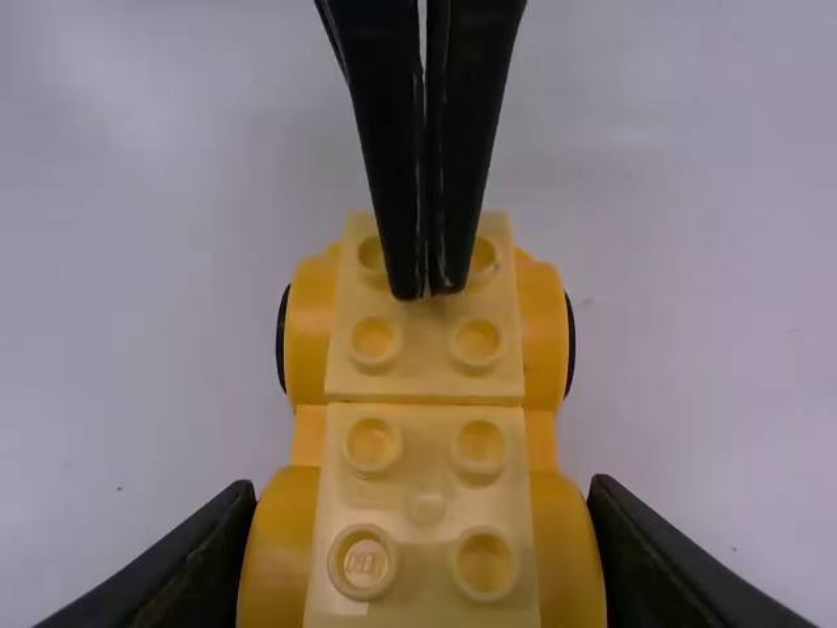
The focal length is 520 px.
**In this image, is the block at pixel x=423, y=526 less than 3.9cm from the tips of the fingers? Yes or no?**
Yes

